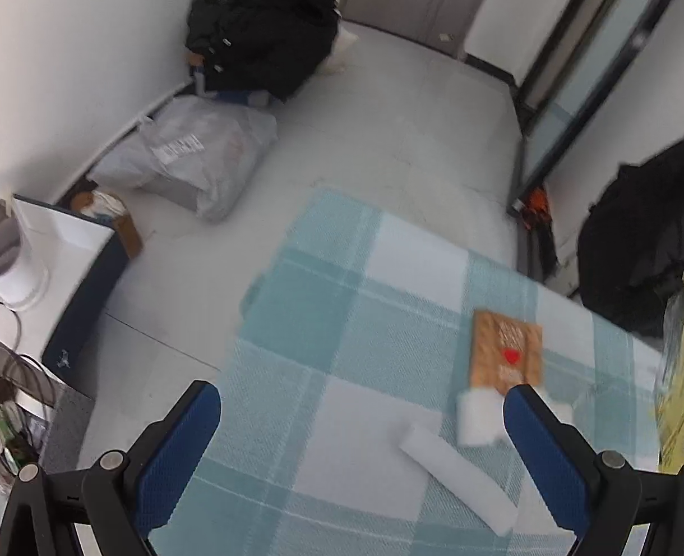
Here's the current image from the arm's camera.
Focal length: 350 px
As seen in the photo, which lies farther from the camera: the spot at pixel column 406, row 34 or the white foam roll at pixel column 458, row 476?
That's the spot at pixel column 406, row 34.
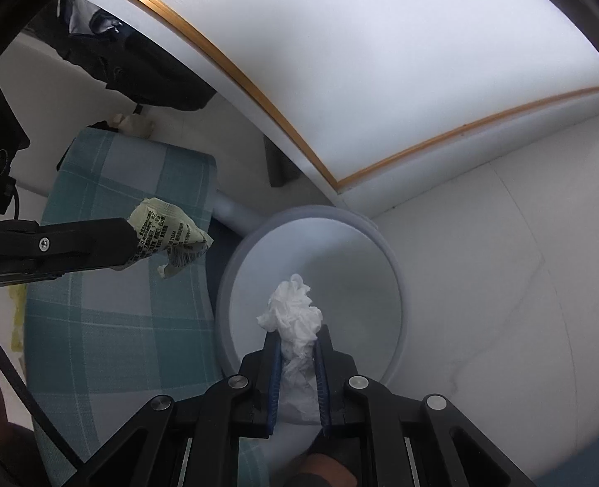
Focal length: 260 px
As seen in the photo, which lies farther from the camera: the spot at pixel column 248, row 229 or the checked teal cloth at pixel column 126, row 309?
That's the spot at pixel column 248, row 229.
